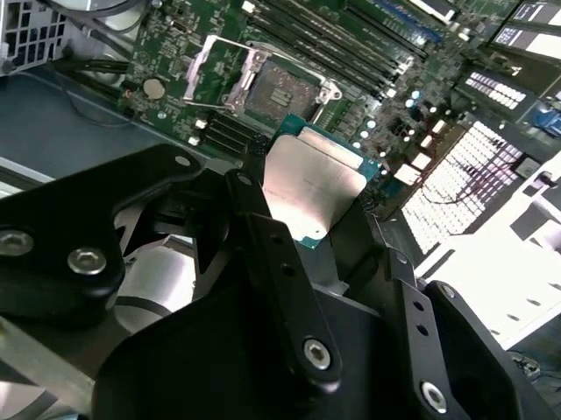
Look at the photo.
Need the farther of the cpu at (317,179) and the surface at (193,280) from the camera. The surface at (193,280) is more distant.
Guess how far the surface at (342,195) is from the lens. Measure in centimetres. Around 14.7 cm.
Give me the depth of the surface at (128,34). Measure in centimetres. Roughly 32.6 cm.
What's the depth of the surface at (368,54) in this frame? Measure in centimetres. The surface at (368,54) sits about 31.8 cm away.
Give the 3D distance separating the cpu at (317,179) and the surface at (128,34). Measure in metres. Estimated: 0.287 m.
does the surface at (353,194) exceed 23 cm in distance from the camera Nope.
